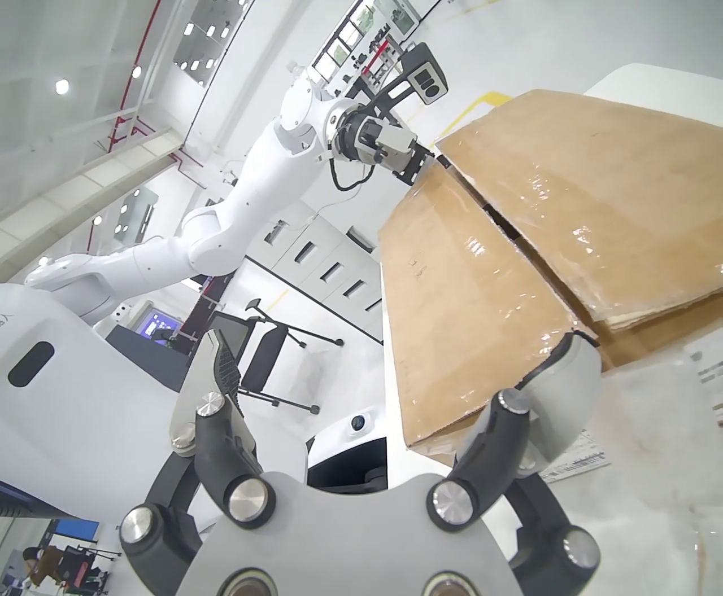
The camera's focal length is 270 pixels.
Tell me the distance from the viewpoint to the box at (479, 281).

0.175 meters

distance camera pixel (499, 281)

0.161 meters

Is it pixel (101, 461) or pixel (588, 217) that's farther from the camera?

pixel (101, 461)

